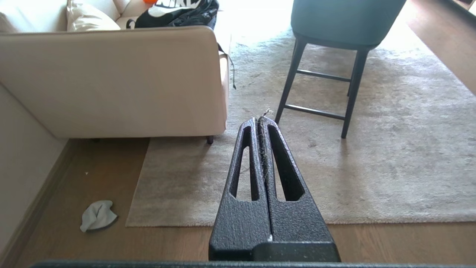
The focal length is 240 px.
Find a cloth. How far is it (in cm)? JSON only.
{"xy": [97, 214], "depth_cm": 103.1}
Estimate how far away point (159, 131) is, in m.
1.129
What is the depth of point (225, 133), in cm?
133.9
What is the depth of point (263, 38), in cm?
198.4
